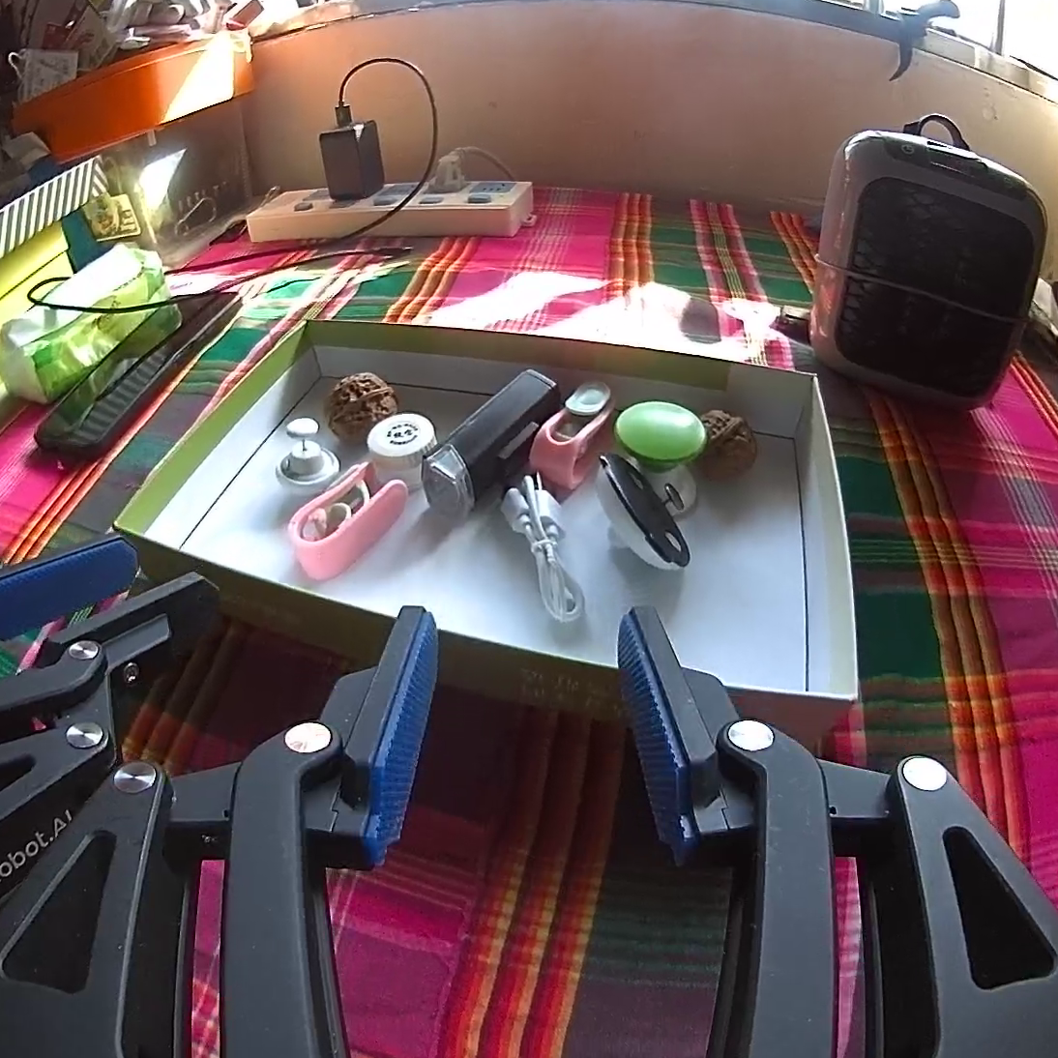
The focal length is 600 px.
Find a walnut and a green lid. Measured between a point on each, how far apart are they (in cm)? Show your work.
Walnut: pixel (362, 398), depth ~ 24.1 cm
Green lid: pixel (662, 433), depth ~ 20.7 cm
Difference in the image plane ~ 11.8 cm
Depth difference = 24.1 - 20.7 = 3.4 cm
Distance = sqrt(difference in the image plane**2 + depth difference**2) = sqrt(11.8**2 + 3.4**2) = 12.3 cm
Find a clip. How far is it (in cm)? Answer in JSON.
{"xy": [345, 520], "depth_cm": 20.2}
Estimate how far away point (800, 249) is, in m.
0.421
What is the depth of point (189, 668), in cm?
17.8
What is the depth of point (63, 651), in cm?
9.5
